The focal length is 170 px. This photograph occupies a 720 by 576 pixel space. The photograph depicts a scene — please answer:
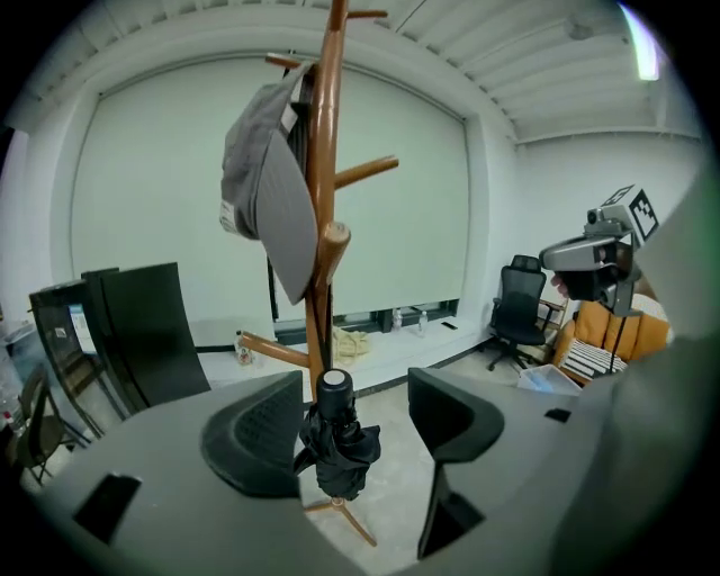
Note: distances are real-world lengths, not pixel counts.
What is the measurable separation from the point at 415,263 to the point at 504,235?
1.124 m

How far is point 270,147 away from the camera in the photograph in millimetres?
98

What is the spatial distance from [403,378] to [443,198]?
150.0 centimetres

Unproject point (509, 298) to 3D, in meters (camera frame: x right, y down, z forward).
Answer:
(1.579, 0.113, 1.427)

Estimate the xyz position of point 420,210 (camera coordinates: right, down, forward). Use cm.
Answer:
(47.3, -58.5, 117.9)

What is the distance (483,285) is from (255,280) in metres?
1.822

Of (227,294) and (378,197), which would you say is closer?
(227,294)

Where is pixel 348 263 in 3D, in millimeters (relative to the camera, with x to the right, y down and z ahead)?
(-61, -155, 1077)

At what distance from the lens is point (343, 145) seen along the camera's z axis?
34.58 inches

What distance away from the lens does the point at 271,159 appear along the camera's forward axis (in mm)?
101

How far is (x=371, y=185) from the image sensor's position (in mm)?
1006

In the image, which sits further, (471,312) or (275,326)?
(471,312)

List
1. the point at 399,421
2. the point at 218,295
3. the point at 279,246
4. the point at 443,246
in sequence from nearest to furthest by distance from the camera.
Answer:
the point at 279,246
the point at 218,295
the point at 399,421
the point at 443,246

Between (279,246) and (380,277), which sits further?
(380,277)

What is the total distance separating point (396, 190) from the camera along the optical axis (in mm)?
1076

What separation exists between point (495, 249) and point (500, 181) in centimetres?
70.7

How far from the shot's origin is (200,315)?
776 millimetres

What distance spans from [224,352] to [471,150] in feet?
8.870

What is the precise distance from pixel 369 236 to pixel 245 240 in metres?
0.745

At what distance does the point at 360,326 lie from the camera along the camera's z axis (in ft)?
4.700

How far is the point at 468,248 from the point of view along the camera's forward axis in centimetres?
144.9

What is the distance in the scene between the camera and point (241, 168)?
106 mm

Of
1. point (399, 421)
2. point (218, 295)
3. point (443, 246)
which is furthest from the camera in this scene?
point (443, 246)
